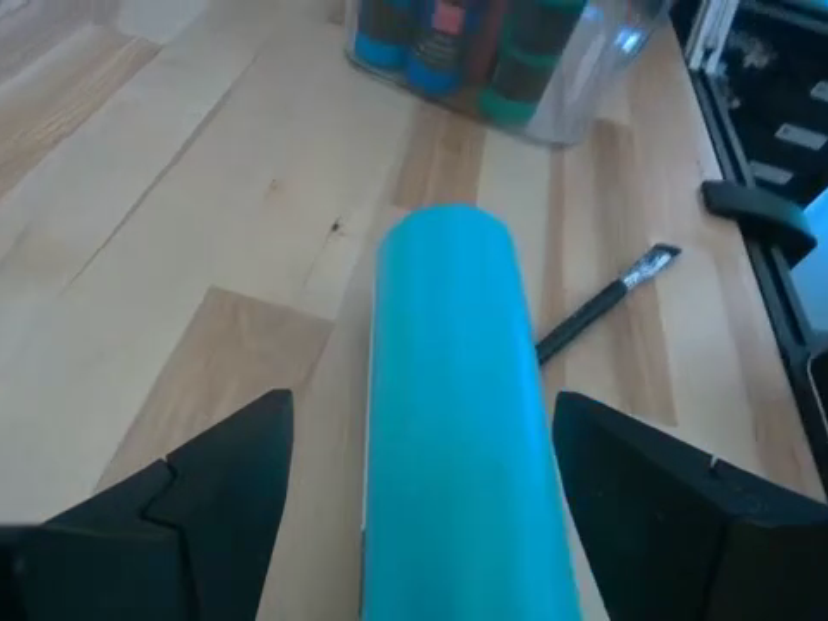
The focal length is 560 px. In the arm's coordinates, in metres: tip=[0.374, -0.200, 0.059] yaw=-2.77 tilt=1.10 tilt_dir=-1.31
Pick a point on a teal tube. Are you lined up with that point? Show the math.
Teal tube: pixel (466, 544)
Where the gripper would land, going straight down: (391, 475)
Offset right in the picture ≈ 0.015 m
Offset up in the picture ≈ -0.017 m
Picture right, in the arm's axes = (cos(yaw), sin(yaw)) = (cos(-2.77), sin(-2.77)) = (-0.932, -0.363)
Picture up, in the arm's axes = (-sin(yaw), cos(yaw)) = (0.363, -0.932)
Move = offset right × picture right + offset up × picture up = 0.015 × (-0.932, -0.363) + (-0.017) × (0.363, -0.932) = (-0.020, 0.010) m
Goal = tip + move = (0.374, -0.200) + (-0.020, 0.010) = (0.354, -0.190) m
Distance to move = √((-0.020)² + 0.010²) = 0.022 m
Lined up (within 0.02 m)? 0.022 ≥ 0.02, so no
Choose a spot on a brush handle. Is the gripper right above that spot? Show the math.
Brush handle: pixel (554, 342)
Where the gripper would land, going straight down: (391, 475)
Offset right in the picture ≈ 0.073 m
Offset up in the picture ≈ 0.078 m
Picture right, in the arm's axes = (cos(yaw), sin(yaw)) = (cos(-2.77), sin(-2.77)) = (-0.932, -0.363)
Picture up, in the arm's axes = (-sin(yaw), cos(yaw)) = (0.363, -0.932)
Move = offset right × picture right + offset up × picture up = 0.073 × (-0.932, -0.363) + 0.078 × (0.363, -0.932) = (-0.040, -0.099) m
Goal = tip + move = (0.374, -0.200) + (-0.040, -0.099) = (0.334, -0.299) m
Distance to move = √((-0.040)² + (-0.099)²) = 0.107 m
Lined up (within 0.02 m)? 0.107 ≥ 0.02, so no
